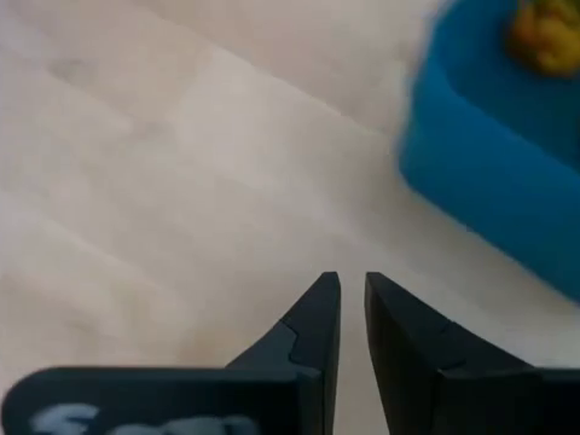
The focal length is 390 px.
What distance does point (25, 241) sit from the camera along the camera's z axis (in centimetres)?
14.4

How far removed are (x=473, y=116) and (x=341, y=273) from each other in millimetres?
71

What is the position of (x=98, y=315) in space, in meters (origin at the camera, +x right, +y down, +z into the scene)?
(-0.066, 0.034, 0.137)

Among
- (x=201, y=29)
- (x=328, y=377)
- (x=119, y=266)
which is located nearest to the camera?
(x=328, y=377)

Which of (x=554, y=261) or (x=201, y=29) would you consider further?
(x=201, y=29)

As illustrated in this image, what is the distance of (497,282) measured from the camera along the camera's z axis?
0.139 meters

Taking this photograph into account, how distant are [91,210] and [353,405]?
0.116 m

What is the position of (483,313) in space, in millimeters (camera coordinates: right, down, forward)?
(70, 35, 136)

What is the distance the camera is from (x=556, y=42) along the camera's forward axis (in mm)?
154

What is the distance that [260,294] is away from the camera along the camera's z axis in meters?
0.139

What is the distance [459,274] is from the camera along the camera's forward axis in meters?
0.139

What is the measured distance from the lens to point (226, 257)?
0.142 meters

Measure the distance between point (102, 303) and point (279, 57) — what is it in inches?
4.59

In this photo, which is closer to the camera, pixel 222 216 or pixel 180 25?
pixel 222 216

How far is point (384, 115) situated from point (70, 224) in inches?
4.96

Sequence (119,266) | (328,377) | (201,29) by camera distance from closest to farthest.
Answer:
(328,377) < (119,266) < (201,29)

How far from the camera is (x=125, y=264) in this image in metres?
0.142

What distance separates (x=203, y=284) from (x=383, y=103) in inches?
3.93

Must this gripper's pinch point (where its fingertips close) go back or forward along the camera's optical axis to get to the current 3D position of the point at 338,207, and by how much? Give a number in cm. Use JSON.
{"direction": "forward", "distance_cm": 3.8}

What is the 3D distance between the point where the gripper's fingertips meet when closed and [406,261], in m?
0.042

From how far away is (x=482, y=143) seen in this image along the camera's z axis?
97mm

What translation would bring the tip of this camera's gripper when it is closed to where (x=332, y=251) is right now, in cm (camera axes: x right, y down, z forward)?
(-0.1, -0.7, 3.4)

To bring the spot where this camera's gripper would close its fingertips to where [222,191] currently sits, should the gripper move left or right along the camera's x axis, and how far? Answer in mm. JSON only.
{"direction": "left", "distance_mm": 42}

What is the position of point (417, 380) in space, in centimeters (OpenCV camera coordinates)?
(2.2, 2.8, 6.6)

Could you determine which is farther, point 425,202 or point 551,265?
point 425,202

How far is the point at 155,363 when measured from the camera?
0.437ft

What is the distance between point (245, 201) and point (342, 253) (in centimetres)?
4.1
